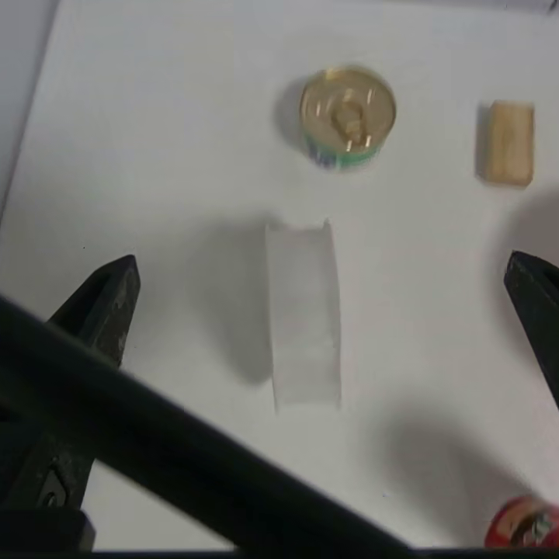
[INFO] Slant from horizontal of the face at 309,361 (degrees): 44 degrees
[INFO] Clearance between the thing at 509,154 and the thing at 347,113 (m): 0.07 m
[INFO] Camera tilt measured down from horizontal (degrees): 74 degrees
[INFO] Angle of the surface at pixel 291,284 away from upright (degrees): 82 degrees
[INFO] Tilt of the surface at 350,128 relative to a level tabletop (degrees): 4 degrees
